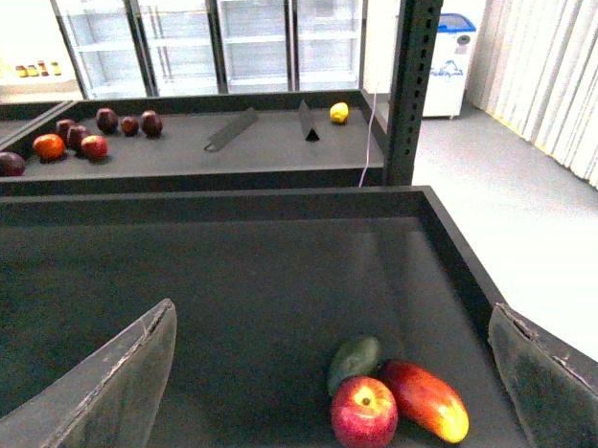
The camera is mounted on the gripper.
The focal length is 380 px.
- the apple near x=363, y=414 range from camera: 43 cm.
- closer to camera (pixel x=443, y=273 vs pixel x=222, y=401): Pixel x=222, y=401.
- nearest pick (pixel x=396, y=293, pixel x=519, y=322): Pixel x=519, y=322.
- pixel x=437, y=219 distance from viewpoint: 77 cm.
